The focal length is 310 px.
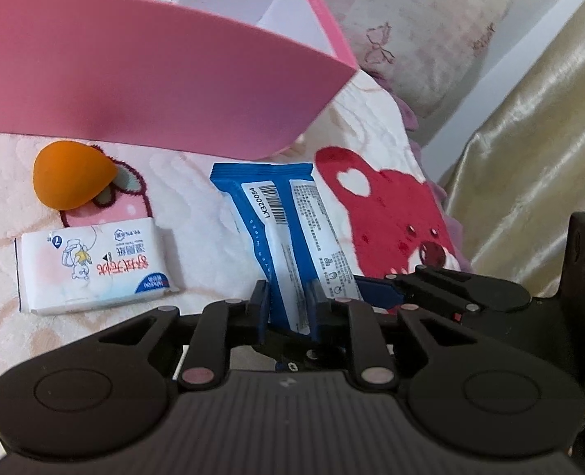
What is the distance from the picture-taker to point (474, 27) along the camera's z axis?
0.372 m

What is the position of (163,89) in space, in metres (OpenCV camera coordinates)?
(-0.073, -0.083, 0.147)

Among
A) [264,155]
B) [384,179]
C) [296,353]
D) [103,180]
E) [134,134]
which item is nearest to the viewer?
[296,353]

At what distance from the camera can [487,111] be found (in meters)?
0.674

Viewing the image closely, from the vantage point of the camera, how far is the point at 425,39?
38.5cm

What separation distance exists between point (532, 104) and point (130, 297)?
2.270ft

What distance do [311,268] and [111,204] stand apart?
127mm

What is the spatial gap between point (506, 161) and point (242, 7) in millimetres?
571

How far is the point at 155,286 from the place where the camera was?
14.1 cm

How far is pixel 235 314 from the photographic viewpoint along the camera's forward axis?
0.101m

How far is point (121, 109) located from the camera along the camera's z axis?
15.1 centimetres

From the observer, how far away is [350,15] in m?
0.341

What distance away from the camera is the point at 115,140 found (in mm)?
176

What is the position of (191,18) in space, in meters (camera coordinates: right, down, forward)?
(-0.047, -0.101, 0.109)

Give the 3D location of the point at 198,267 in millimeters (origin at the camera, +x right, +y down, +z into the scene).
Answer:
(-56, 19, 178)

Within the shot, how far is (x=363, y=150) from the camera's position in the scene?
31.8 centimetres

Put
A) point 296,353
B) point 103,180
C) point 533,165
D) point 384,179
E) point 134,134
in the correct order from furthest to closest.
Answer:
1. point 533,165
2. point 384,179
3. point 134,134
4. point 103,180
5. point 296,353

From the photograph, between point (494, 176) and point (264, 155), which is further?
point (494, 176)

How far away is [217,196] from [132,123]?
7.8 cm

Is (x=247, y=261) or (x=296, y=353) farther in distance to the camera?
(x=247, y=261)

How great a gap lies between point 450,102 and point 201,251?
845mm

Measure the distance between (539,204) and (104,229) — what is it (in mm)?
731

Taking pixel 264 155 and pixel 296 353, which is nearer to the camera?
pixel 296 353
